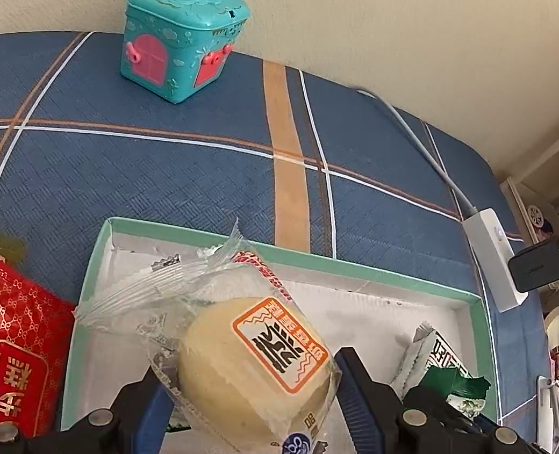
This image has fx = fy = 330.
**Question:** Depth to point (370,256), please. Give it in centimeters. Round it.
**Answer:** Around 24 cm

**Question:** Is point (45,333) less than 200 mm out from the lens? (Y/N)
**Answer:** Y

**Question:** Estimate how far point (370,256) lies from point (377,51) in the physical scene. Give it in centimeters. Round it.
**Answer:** Around 25 cm

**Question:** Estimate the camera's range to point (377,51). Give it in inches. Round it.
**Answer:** Around 13 in

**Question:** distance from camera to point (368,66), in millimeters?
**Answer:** Around 357 mm

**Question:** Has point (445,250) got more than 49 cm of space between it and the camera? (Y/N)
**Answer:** N

